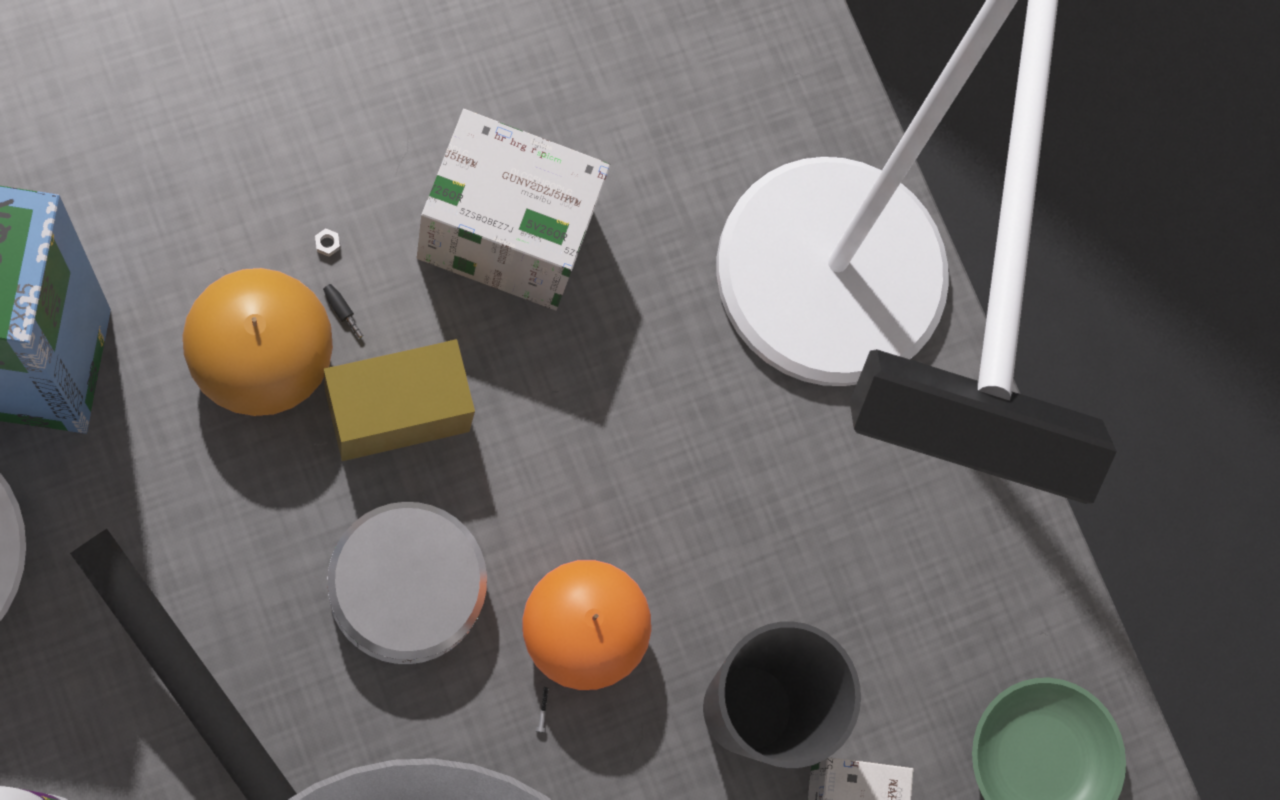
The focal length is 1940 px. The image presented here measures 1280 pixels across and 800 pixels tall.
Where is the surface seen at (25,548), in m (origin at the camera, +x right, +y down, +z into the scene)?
(-0.322, 0.078, 1.015)

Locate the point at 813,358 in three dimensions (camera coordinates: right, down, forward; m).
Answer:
(0.100, -0.024, 1.113)

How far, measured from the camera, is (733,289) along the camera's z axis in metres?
1.115

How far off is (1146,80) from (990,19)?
129.4cm

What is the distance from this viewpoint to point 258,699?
1.043 m

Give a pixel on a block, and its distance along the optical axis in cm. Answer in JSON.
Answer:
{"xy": [399, 399], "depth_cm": 103.6}

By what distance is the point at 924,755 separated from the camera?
42.85 inches

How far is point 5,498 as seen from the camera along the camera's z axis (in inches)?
40.28

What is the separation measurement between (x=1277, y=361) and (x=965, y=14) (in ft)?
1.639

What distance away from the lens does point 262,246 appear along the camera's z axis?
1.099 m

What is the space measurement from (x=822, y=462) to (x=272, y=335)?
0.323m

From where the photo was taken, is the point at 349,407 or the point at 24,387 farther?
the point at 349,407

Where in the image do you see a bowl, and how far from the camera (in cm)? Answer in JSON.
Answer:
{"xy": [1048, 745], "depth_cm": 109.6}

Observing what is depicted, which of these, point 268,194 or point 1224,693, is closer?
point 268,194

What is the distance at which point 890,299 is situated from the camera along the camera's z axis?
3.699ft

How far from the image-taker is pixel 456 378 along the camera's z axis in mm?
1043

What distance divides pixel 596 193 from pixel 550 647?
245 millimetres

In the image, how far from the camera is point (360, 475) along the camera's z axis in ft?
3.537
